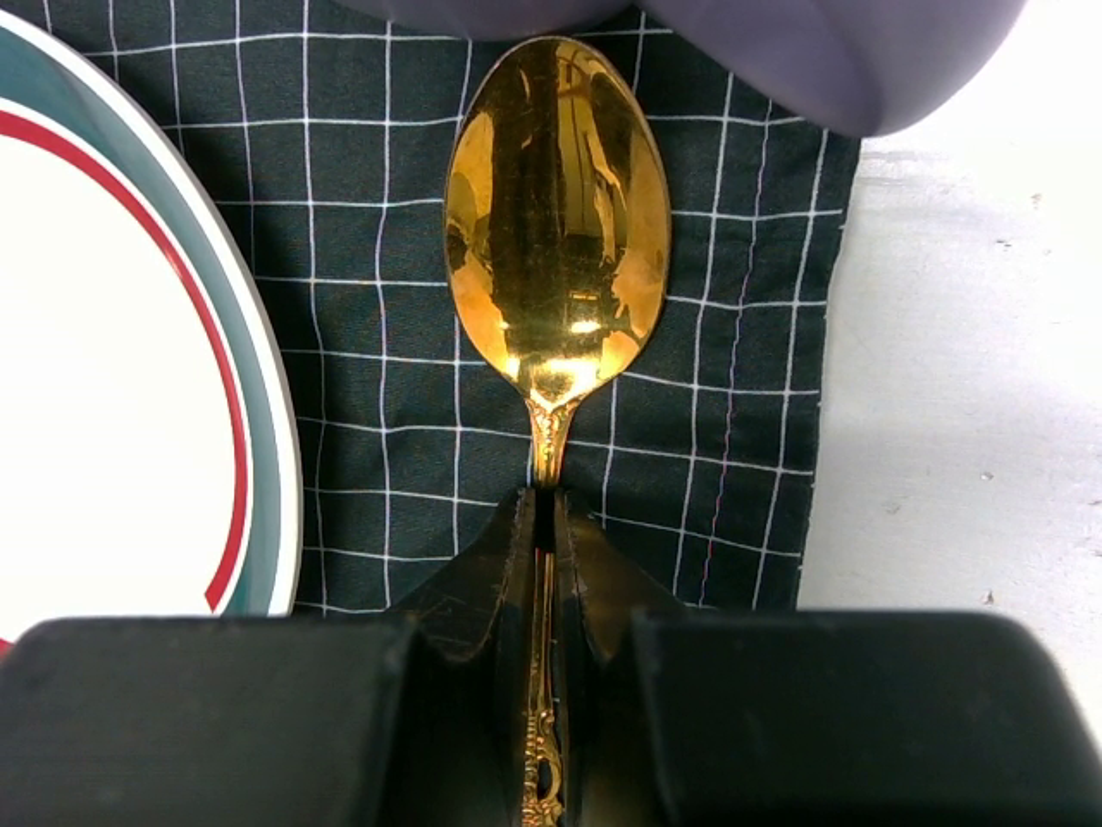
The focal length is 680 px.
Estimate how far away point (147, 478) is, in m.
0.177
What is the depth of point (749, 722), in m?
0.031
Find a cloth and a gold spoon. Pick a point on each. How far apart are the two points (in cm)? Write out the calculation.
Cloth: at (312, 112), depth ≈ 13.9 cm
Gold spoon: at (557, 205), depth ≈ 11.6 cm
Difference across the image ≈ 5.6 cm
Depth difference = 13.9 - 11.6 = 2.3 cm
Total distance = √(difference across the image² + depth difference²) = √(5.6² + 2.3²) = 6.1 cm
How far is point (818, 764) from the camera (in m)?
0.029
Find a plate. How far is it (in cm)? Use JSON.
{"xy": [150, 478], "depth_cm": 17.7}
